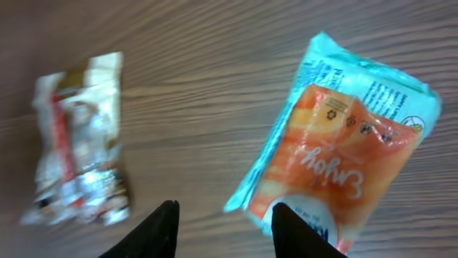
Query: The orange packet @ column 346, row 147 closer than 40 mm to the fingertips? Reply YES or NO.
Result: NO
